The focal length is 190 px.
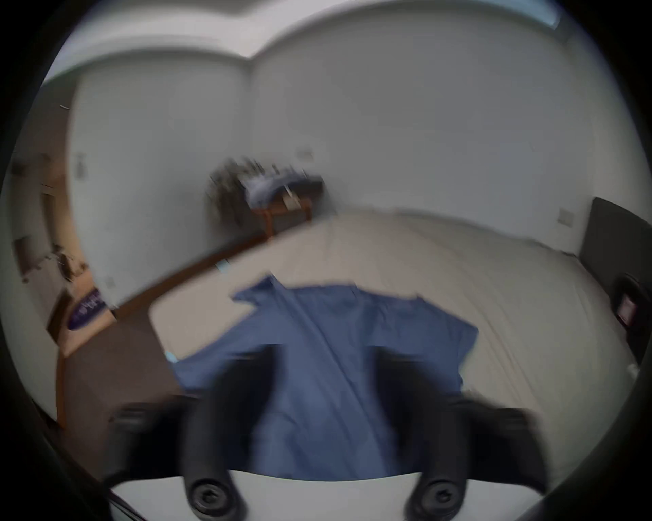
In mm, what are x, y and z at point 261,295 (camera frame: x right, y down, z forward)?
(-184, 95, 524)

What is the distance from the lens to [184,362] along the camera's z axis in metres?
0.317

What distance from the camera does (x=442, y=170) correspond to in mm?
1070

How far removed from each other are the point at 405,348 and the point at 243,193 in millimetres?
1509

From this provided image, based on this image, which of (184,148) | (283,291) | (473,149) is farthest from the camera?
(184,148)

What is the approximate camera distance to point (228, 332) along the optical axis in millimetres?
413

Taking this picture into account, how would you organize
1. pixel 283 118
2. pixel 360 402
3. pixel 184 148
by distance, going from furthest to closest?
pixel 283 118 → pixel 184 148 → pixel 360 402

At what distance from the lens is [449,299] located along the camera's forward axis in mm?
466

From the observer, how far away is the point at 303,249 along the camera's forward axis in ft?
2.740

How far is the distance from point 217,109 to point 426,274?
225.6 centimetres

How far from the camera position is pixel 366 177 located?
139.6 cm

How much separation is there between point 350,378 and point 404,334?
0.158m

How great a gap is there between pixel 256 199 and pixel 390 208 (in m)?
0.982

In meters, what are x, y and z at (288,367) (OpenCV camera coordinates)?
(-0.071, 0.201, 0.329)

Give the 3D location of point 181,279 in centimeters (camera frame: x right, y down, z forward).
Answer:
(-142.7, 17.7, 156.3)

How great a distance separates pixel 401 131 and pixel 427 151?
0.231 metres

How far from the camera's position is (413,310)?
45.1 cm

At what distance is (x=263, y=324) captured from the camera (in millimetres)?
434

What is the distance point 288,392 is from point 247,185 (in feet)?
4.513

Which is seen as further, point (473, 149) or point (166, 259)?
point (166, 259)

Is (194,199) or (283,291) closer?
(283,291)

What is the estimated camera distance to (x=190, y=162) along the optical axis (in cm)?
134.8

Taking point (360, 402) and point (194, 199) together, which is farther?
point (194, 199)
